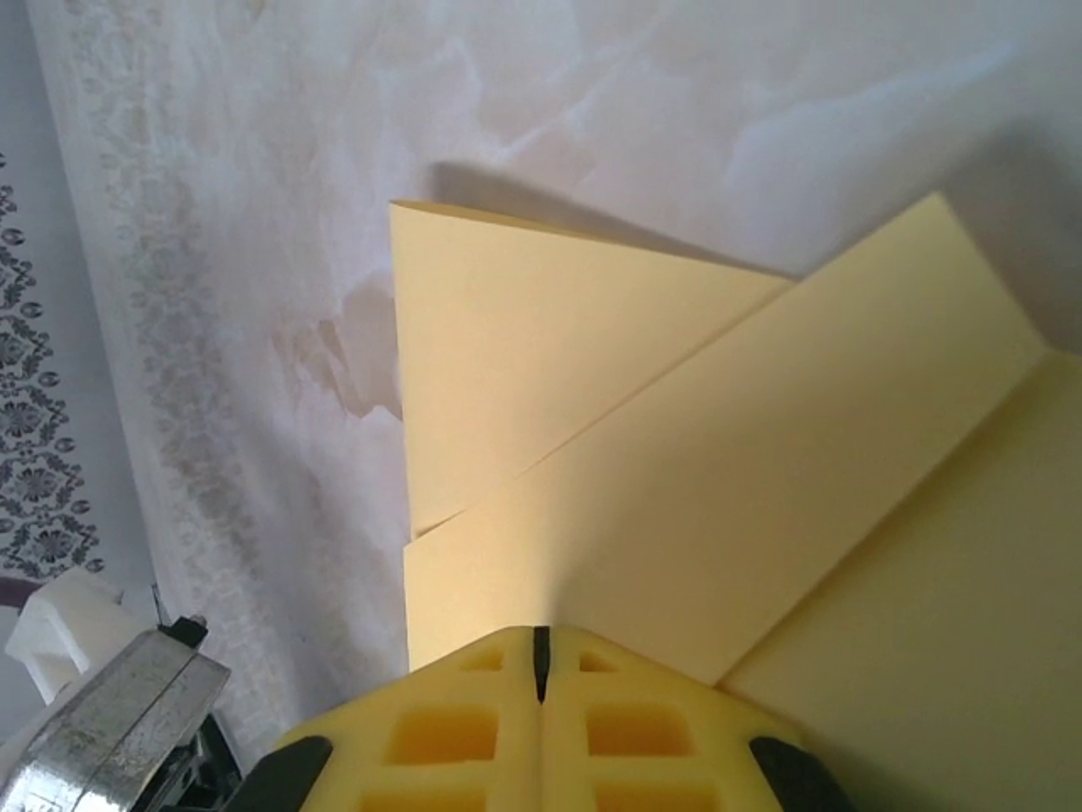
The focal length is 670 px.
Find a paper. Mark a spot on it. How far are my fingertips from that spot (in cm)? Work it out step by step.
Where the fingertips would meet: at (545, 664), depth ≈ 9.3 cm
Paper: at (670, 532), depth ≈ 7.3 cm
Ahead = object depth - fingertip depth = 7.3 - 9.3 = -2.0 cm
Right of the fingertips ≈ 1.4 cm
Down from the fingertips ≈ -2.2 cm
Distance = sqrt(ahead^2 + right^2 + down^2) = sqrt((-2.0)^2 + 1.4^2 + (-2.2)^2) = 3.3 cm
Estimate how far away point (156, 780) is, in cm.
14.5
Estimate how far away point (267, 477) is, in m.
0.210
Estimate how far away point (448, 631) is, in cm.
12.1
